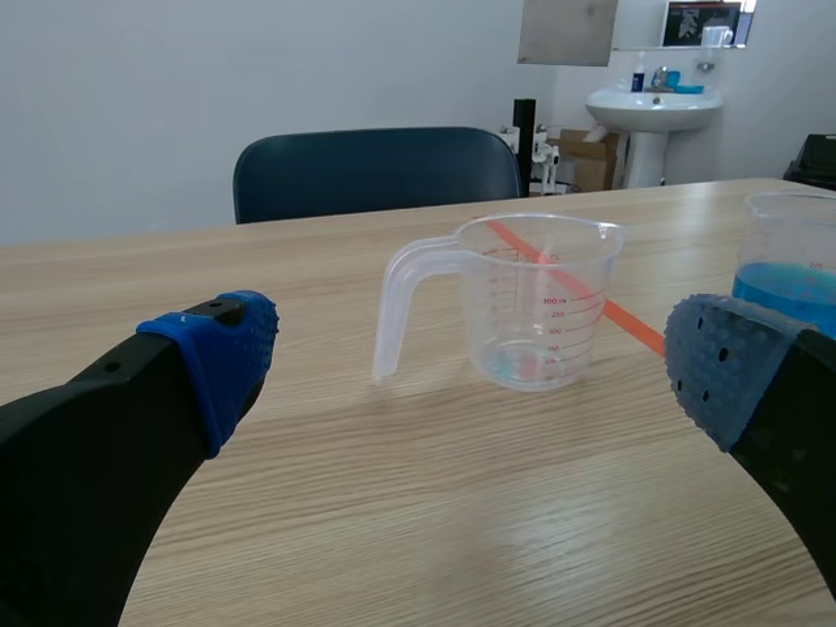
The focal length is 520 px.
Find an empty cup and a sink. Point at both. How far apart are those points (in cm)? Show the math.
Empty cup: pixel (536, 301), depth ~ 26.4 cm
Sink: pixel (653, 98), depth ~ 224.4 cm
Gap in the image plane ~ 137.0 cm
Depth gap = 224.4 - 26.4 = 198.0 cm
Straight-line distance = sqrt(gap in the image plane**2 + depth gap**2) = sqrt(137.0**2 + 198.0**2) = 240.8 cm
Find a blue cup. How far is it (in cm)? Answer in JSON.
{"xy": [790, 268], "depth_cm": 33.0}
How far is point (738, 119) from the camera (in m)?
2.262
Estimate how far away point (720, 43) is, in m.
2.157
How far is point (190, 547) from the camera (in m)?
0.207
